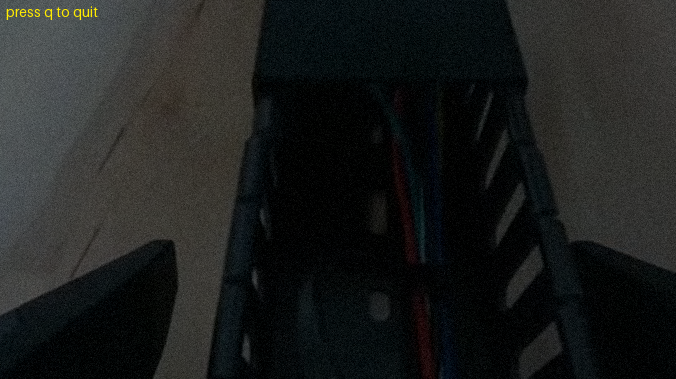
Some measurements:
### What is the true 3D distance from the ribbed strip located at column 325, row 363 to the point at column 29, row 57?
142 mm.

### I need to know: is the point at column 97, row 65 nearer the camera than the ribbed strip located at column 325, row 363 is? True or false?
False.

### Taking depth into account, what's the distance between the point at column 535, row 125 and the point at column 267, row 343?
100 mm.

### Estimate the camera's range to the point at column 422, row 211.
127 mm.

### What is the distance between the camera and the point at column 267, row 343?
116 mm.

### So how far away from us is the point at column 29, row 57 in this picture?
175 mm.

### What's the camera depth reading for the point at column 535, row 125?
160 mm.

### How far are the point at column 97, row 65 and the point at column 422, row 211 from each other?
118 mm.

